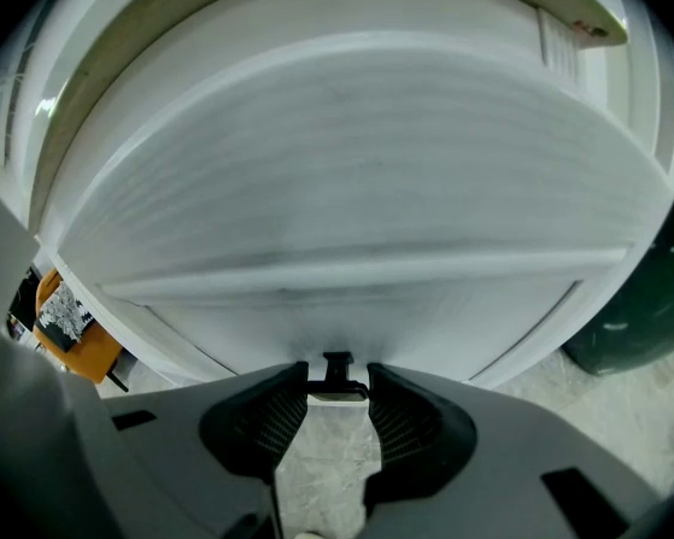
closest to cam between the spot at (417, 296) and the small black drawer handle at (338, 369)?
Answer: the spot at (417, 296)
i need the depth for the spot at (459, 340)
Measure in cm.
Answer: 9.2 cm
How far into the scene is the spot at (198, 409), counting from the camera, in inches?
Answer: 1.8 in
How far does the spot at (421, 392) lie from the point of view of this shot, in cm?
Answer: 6.4 cm
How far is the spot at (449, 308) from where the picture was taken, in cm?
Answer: 7.5 cm
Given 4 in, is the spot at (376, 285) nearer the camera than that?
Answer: yes
